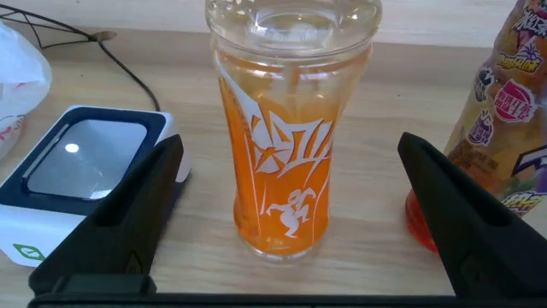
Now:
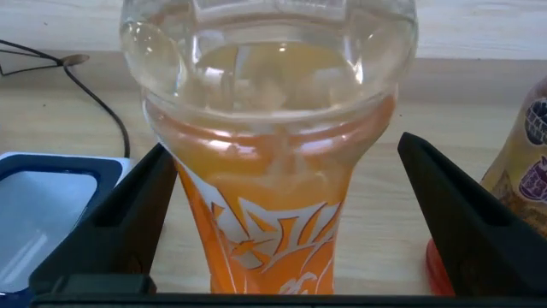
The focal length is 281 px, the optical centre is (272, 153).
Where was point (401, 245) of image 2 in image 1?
[387, 196]
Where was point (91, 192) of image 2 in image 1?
[141, 137]
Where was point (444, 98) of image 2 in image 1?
[440, 81]
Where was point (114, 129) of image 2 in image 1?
[145, 97]
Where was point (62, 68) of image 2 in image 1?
[96, 42]
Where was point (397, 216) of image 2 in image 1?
[386, 175]
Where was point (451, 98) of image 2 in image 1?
[446, 81]
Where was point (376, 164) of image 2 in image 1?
[372, 134]
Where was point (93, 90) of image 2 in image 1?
[123, 63]
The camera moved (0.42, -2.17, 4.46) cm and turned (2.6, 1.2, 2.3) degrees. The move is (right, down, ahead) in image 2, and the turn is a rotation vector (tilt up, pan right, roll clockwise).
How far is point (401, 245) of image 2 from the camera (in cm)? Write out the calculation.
Match in image 1: (387, 196)
Lens distortion: small
Without the rotation = (387, 196) rotated by (-2.6, -1.2, -2.3) degrees = (383, 204)
Shift in y = 204 − 245 = -41 px
Pixels from centre = 204 − 153 = 51 px
Depth = (focal length × move down − pixels from centre × move ahead) / shift = (281 × (-2.17) − 51 × 4.46) / (-41) = (-609.77 − 227.46) / (-41) = -837.23 / (-41) = 20.4 cm
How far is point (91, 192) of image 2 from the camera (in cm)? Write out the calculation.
Match in image 1: (141, 137)
Lens distortion: small
Without the rotation = (141, 137) rotated by (-2.6, -1.2, -2.3) degrees = (134, 155)
Shift in x = 134 − 91 = 43 px
Pixels from centre = 134 − 272 = -138 px
Depth = (focal length × move right − pixels from centre × move ahead) / shift = (281 × 0.42 − (-138) × 4.46) / 43 = (118.02 − (-615.48)) / 43 = 733.5 / 43 = 17.1 cm
